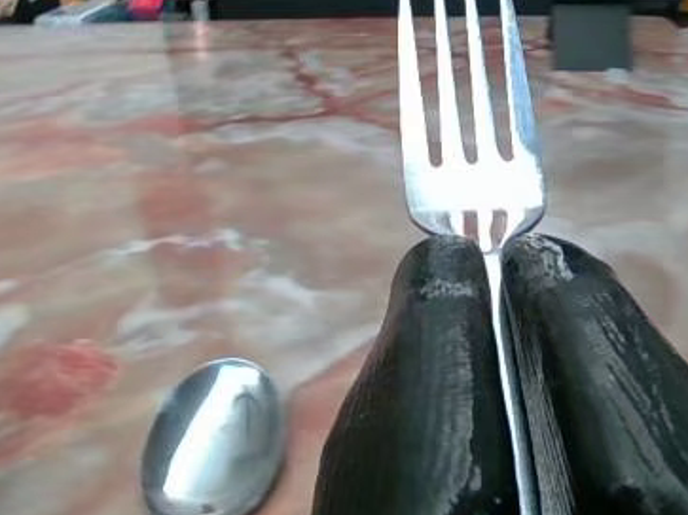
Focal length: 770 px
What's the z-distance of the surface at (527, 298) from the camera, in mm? Around 82 millimeters
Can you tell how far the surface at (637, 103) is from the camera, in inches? Around 20.8 inches
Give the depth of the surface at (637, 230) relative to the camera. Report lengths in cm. Around 35.9 centimeters
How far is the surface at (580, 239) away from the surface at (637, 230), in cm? Around 3.0 centimeters
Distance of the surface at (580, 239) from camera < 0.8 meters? Yes
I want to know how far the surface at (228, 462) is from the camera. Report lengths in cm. Around 22.7 centimeters
